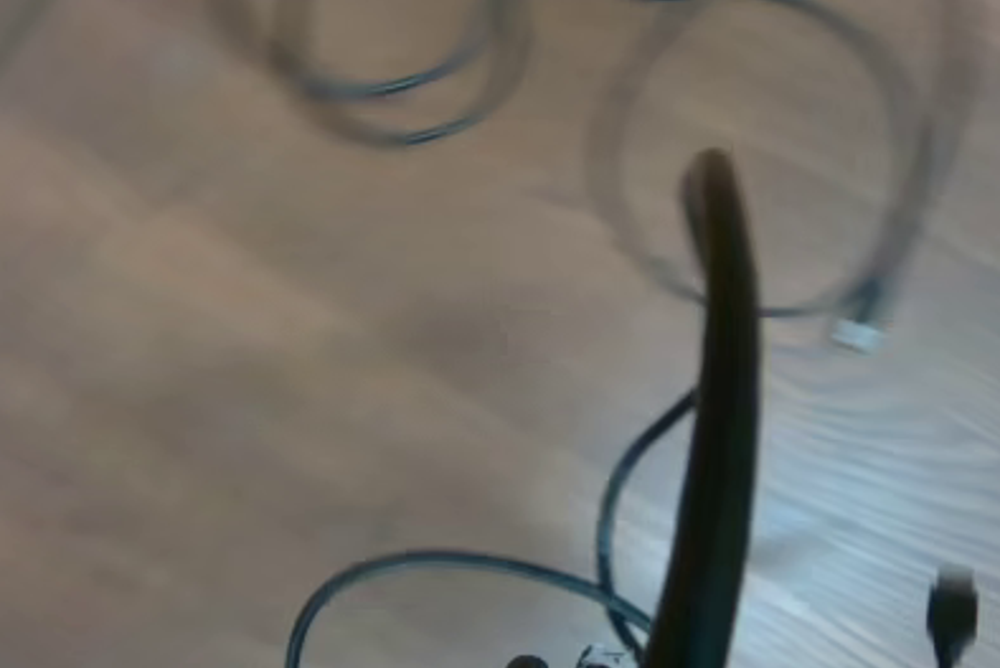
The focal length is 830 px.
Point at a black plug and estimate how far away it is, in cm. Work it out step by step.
Position in the image: (955, 600)
Endpoints: (953, 570), (953, 664)
Size in pixels = 664 - 570 = 94 px
True size ≈ 4.8 cm
Depth = focal length * true size / size in pixels = 830 * 4.8 / 94 = 42.4 cm
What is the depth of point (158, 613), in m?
0.428
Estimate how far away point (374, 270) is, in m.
0.452
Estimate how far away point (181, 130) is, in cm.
46.2
